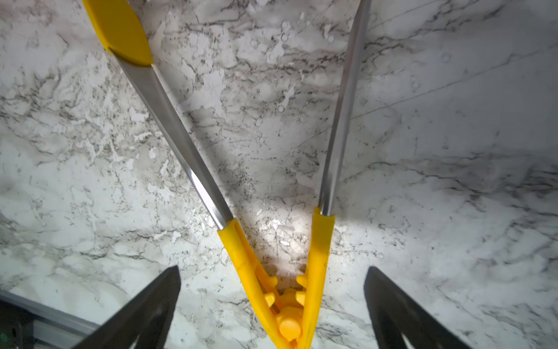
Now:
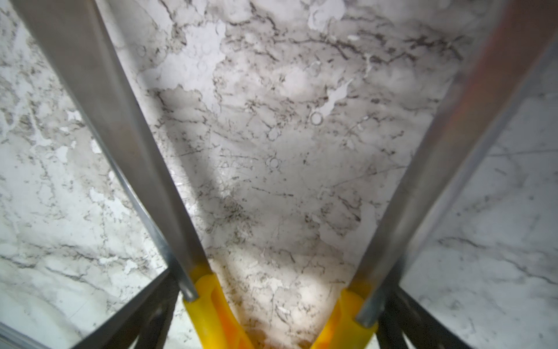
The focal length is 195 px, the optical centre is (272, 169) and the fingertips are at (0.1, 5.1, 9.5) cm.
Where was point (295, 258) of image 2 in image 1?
[285, 200]
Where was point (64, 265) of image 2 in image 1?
[127, 248]
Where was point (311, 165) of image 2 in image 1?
[283, 136]
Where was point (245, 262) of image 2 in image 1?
[253, 212]
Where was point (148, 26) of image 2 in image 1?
[182, 78]
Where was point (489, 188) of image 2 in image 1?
[385, 127]
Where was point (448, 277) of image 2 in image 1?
[381, 190]
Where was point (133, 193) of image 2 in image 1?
[191, 169]
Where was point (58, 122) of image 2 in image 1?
[128, 144]
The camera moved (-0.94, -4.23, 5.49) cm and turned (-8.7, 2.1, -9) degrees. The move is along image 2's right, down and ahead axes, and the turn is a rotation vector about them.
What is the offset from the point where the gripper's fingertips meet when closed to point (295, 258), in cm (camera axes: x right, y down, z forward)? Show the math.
In image 1: (285, 200)
Lens distortion: small
With the camera's turn undone = (285, 200) rotated by (8.7, -2.1, 9) degrees = (275, 171)
Parallax in y = 171 - 258 = -87 px
Pixels from centre = 171 - 169 = 2 px
Depth = (focal length * move down - pixels from centre * move ahead) / parallax = (195 * (-4.23) - 2 * 5.49) / (-87) = (-824.85 - 10.98) / (-87) = -835.83 / (-87) = 9.6 cm
Right of the camera ≈ 1.1 cm
Down from the camera ≈ 4.1 cm
Offset = (right, down, depth) - fingertips = (1.1, 4.1, 9.6) - (0.1, 5.1, 9.5) = (1.0, -1.0, 0.1) cm
Between the fingers? maybe
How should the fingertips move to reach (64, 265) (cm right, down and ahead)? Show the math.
In image 1: (127, 248)
Lens distortion: small
With the camera's turn undone = (127, 248) rotated by (8.7, -2.1, 9) degrees = (113, 194)
Parallax in y = 194 - 265 = -71 px
Pixels from centre = 194 - 169 = 25 px
Depth = (focal length * move down - pixels from centre * move ahead) / parallax = (195 * (-4.23) - 25 * 5.49) / (-71) = (-824.85 - 137.25) / (-71) = -962.1 / (-71) = 13.6 cm
Right of the camera ≈ -14.5 cm
Down from the camera ≈ 6.2 cm
Offset = (right, down, depth) - fingertips = (-14.5, 6.2, 13.6) - (0.1, 5.1, 9.5) = (-14.6, 1.1, 4.1) cm
Between the fingers? no
